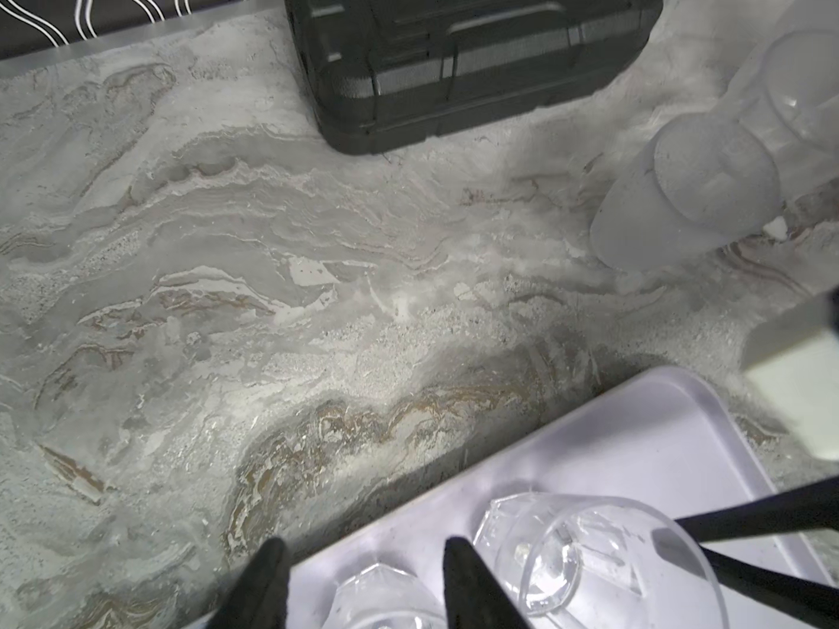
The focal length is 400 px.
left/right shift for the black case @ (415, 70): Right 0.028 meters
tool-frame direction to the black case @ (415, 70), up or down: Up
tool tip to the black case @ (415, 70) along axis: 0.221 meters
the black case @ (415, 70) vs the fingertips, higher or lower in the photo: Higher
